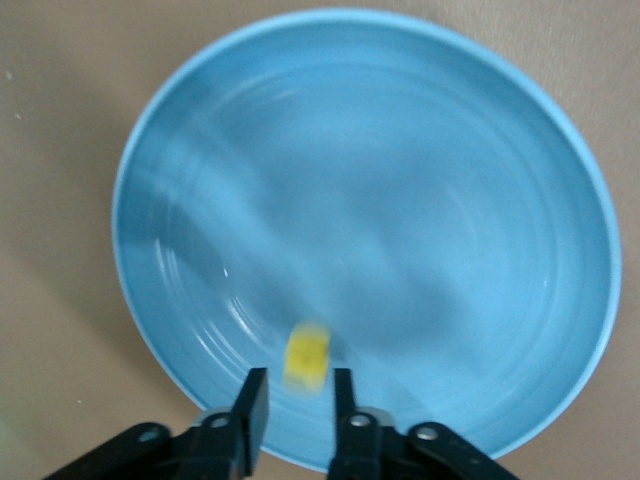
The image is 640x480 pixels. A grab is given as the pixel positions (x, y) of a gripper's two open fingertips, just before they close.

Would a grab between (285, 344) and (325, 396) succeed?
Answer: No

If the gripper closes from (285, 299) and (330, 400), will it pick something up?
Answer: No

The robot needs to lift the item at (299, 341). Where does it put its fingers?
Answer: [[256, 348], [359, 373]]

